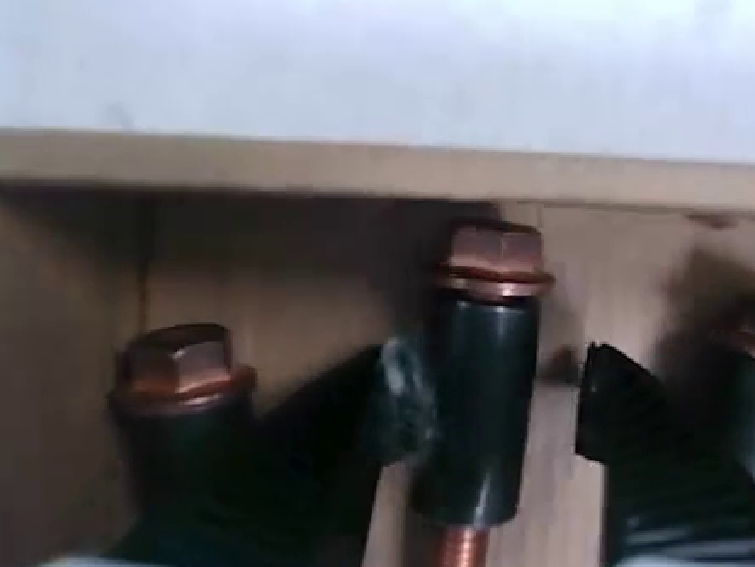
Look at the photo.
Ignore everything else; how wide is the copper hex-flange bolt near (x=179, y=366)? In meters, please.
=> About 0.018 m.
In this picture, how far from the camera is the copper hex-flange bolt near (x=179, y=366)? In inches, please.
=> About 4.5 in.
